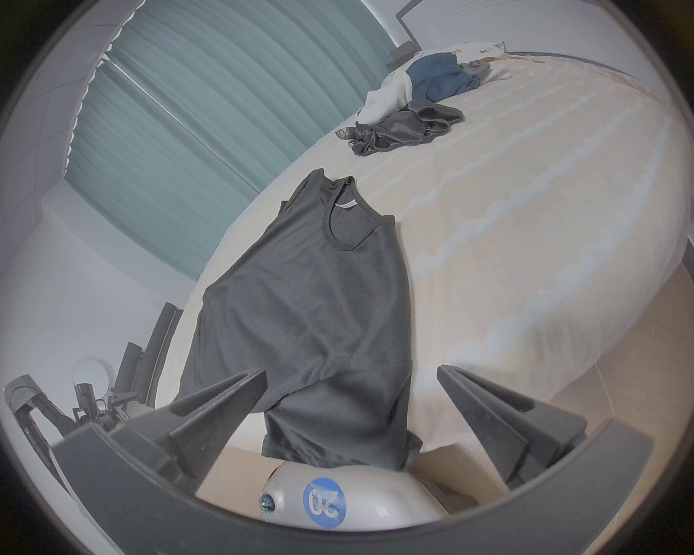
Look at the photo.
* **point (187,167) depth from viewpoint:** 1.235 meters.
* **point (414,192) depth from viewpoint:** 0.204 meters.
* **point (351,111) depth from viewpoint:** 1.197 meters.
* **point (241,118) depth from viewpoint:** 1.093 meters.
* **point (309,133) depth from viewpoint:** 1.281 meters.
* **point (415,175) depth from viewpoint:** 0.221 meters.
